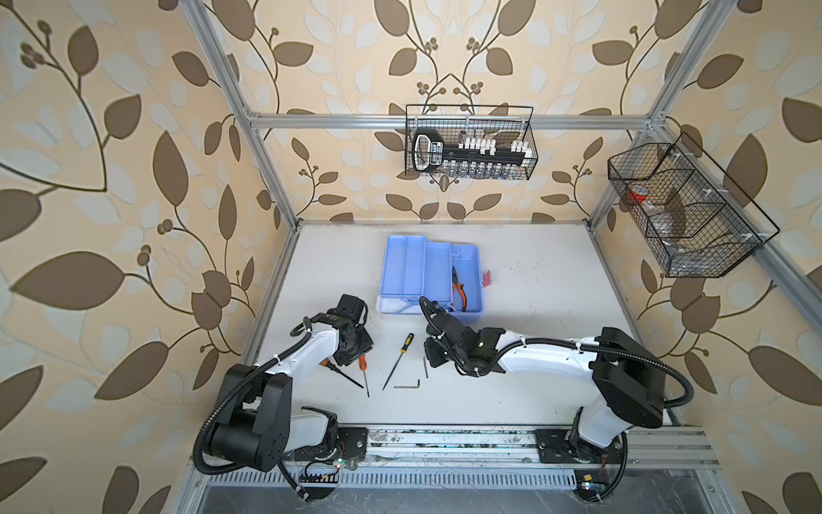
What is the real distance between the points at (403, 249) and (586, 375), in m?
0.642
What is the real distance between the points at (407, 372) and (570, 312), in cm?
53.7
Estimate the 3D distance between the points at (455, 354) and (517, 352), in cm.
13.7
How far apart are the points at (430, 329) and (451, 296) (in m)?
0.247
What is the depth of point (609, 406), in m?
0.469
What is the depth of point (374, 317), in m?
0.976
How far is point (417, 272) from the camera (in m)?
0.948
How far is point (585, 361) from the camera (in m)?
0.471
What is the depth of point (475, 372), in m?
0.607
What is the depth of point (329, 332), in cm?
60.5
